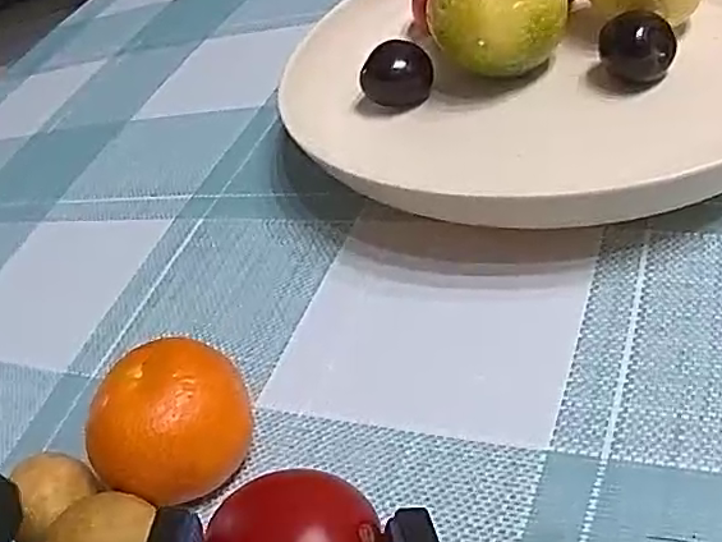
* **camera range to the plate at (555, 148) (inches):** 9
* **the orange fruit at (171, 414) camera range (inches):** 7
